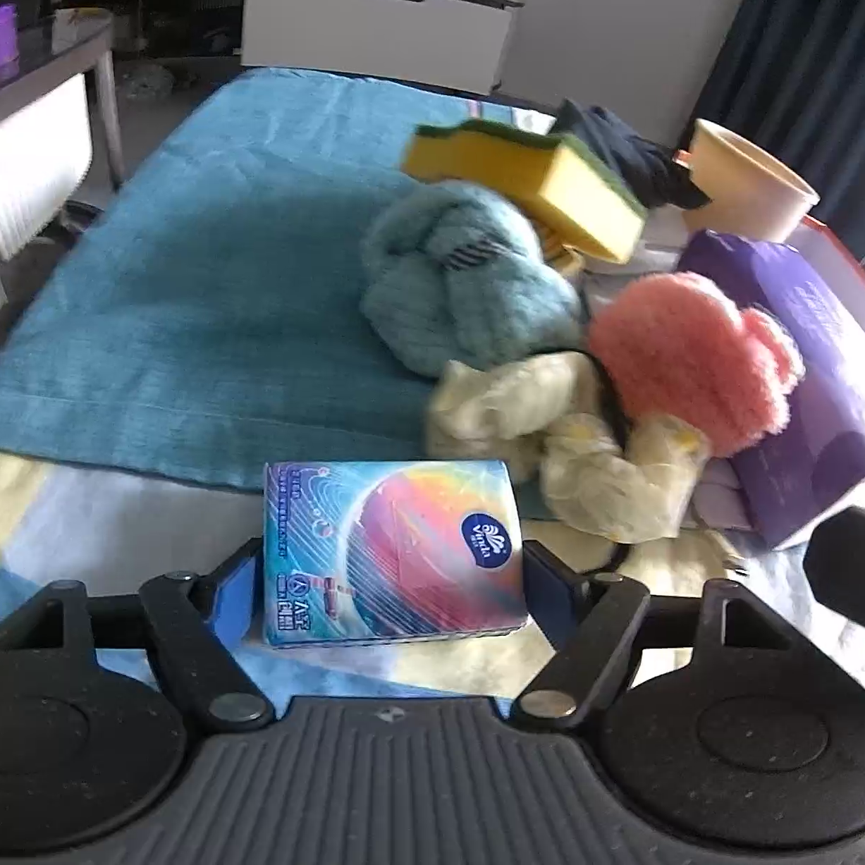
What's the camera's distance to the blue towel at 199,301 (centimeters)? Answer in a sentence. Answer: In this image, the depth of the blue towel at 199,301 is roughly 21.8 centimeters.
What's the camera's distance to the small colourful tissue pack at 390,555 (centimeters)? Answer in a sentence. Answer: In this image, the depth of the small colourful tissue pack at 390,555 is roughly 13.1 centimeters.
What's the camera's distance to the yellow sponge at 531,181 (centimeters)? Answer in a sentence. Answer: In this image, the depth of the yellow sponge at 531,181 is roughly 17.0 centimeters.
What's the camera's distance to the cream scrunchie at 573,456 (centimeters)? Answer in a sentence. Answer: In this image, the depth of the cream scrunchie at 573,456 is roughly 15.9 centimeters.
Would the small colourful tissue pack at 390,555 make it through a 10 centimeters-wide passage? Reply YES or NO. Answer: YES
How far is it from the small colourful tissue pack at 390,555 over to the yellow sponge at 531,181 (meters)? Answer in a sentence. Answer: Measured in 3D, the distance from the small colourful tissue pack at 390,555 to the yellow sponge at 531,181 is 0.137 meters.
